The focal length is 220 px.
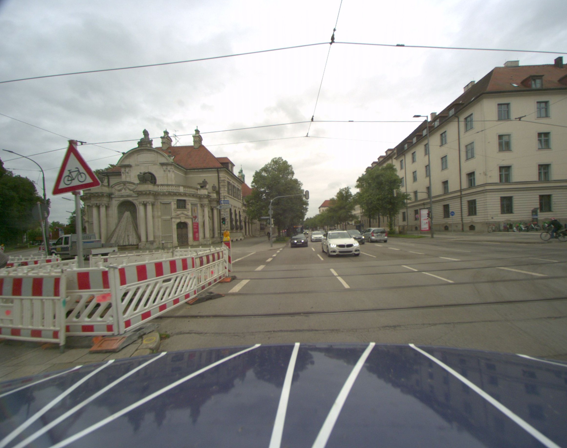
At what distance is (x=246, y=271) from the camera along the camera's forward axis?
982 cm

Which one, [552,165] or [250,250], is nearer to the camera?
[250,250]

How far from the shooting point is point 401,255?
13101 mm

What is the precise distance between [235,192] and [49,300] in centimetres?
4186

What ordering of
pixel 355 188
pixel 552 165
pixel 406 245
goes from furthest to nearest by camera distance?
pixel 355 188, pixel 552 165, pixel 406 245

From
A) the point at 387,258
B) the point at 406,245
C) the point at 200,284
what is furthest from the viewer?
the point at 406,245

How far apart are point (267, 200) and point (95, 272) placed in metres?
30.3

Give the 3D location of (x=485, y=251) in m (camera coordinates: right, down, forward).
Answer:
(13.09, 1.78, 13.50)

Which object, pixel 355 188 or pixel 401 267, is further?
pixel 355 188

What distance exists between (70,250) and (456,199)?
48276mm

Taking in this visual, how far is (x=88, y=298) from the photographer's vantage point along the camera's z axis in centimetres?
318

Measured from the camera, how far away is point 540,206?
27.3 meters

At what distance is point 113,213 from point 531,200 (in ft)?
179

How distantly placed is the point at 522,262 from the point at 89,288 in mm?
14175

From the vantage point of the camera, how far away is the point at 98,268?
6.00m

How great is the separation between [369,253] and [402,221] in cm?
4369

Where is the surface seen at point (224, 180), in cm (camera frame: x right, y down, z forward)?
(-963, -704, 3762)

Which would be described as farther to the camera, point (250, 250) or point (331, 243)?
point (250, 250)

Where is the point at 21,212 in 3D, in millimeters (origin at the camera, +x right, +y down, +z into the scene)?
(-75688, -3256, 70006)

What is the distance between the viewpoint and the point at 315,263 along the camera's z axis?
38.2 feet

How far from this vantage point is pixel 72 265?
223 inches

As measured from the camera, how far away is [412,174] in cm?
4700

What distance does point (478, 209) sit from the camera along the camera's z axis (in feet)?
96.1
